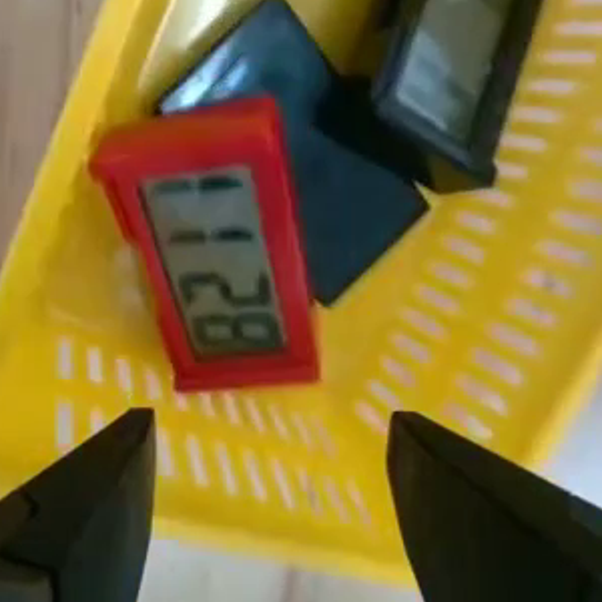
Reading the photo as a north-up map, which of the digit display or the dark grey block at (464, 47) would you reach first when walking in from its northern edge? The dark grey block.
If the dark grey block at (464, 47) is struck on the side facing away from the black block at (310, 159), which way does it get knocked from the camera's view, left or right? Left.
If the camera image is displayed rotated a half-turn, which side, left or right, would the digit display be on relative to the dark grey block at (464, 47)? Right.
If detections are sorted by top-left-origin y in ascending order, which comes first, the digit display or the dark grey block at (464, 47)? The dark grey block.
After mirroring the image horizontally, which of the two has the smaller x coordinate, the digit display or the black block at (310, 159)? The black block.
